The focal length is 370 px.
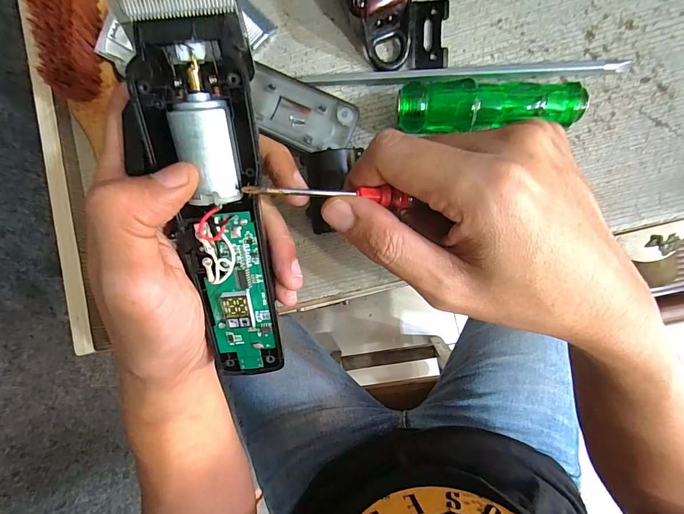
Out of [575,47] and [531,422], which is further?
[531,422]

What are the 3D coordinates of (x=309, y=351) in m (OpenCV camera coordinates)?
(-0.054, 0.153, 0.580)

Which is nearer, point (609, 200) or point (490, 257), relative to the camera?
point (490, 257)

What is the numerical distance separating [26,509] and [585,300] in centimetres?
53.1

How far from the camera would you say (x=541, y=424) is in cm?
47.2

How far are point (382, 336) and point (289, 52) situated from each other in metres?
0.926

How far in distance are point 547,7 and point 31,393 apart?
0.579 metres

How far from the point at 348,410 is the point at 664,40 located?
48.9cm

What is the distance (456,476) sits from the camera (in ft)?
1.289

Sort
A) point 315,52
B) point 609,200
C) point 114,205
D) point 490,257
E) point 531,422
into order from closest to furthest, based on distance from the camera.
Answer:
1. point 114,205
2. point 490,257
3. point 609,200
4. point 315,52
5. point 531,422

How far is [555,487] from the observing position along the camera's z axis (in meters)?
0.432

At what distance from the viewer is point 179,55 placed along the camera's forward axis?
141 millimetres

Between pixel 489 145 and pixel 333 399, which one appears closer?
pixel 489 145

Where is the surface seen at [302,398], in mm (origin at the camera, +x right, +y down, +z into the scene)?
(-58, 206, 522)

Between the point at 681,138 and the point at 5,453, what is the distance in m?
0.603

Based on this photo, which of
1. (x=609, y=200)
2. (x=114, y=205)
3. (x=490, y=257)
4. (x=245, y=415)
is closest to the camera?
(x=114, y=205)

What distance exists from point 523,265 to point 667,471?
20.8 cm

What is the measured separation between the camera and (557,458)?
0.459m

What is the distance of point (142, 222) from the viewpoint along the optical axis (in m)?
0.132

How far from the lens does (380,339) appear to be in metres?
1.070

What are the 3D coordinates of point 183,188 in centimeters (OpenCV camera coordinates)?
(-6.1, -2.6, 14.0)

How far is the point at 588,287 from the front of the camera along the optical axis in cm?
15.4

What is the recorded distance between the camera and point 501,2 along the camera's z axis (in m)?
0.217
